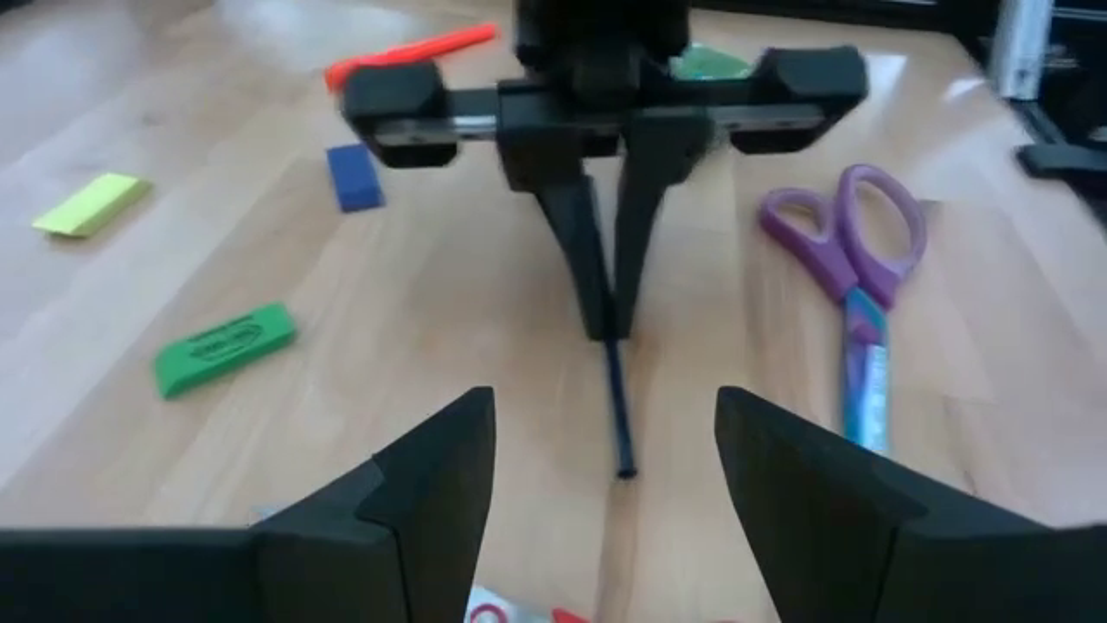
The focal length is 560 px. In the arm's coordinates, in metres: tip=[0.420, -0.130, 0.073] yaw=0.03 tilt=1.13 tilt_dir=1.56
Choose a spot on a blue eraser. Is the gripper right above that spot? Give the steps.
Blue eraser: pixel (355, 179)
Going straight down, the gripper lands at: (575, 564)
Gap right in the image ~ -0.107 m
Gap up in the image ~ 0.181 m
Image right, in the arm's axes = (cos(yaw), sin(yaw)) = (cos(0.03), sin(0.03)) = (1.000, 0.030)
Image up, in the arm's axes = (-sin(yaw), cos(yaw)) = (-0.030, 1.000)
Move = gap right * image right + gap up * image up = -0.107 * (1.000, 0.030) + 0.181 * (-0.030, 1.000) = (-0.112, 0.178) m
New position = tip + move = (0.420, -0.130) + (-0.112, 0.178) = (0.308, 0.048) m
Distance to move = sqrt((-0.112)**2 + 0.178**2) = 0.210 m
Lined up (within 0.02 m)? 0.210 >= 0.02, so no
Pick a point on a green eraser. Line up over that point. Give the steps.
Green eraser: pixel (227, 348)
Going straight down, the gripper lands at: (575, 564)
Gap right in the image ~ -0.128 m
Gap up in the image ~ 0.073 m
Image right, in the arm's axes = (cos(yaw), sin(yaw)) = (cos(0.03), sin(0.03)) = (1.000, 0.030)
Image up, in the arm's axes = (-sin(yaw), cos(yaw)) = (-0.030, 1.000)
Move = gap right * image right + gap up * image up = -0.128 * (1.000, 0.030) + 0.073 * (-0.030, 1.000) = (-0.130, 0.069) m
New position = tip + move = (0.420, -0.130) + (-0.130, 0.069) = (0.290, -0.061) m
Distance to move = sqrt((-0.130)**2 + 0.069**2) = 0.147 m
Lined up before the move (within 0.02 m)? 0.147 >= 0.02, so no
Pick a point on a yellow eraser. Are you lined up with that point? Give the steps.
Yellow eraser: pixel (87, 201)
Going straight down, the gripper lands at: (575, 564)
Gap right in the image ~ -0.227 m
Gap up in the image ~ 0.159 m
Image right, in the arm's axes = (cos(yaw), sin(yaw)) = (cos(0.03), sin(0.03)) = (1.000, 0.030)
Image up, in the arm's axes = (-sin(yaw), cos(yaw)) = (-0.030, 1.000)
Move = gap right * image right + gap up * image up = -0.227 * (1.000, 0.030) + 0.159 * (-0.030, 1.000) = (-0.232, 0.152) m
New position = tip + move = (0.420, -0.130) + (-0.232, 0.152) = (0.188, 0.022) m
Distance to move = sqrt((-0.232)**2 + 0.152**2) = 0.277 m
Lined up (within 0.02 m)? 0.277 >= 0.02, so no
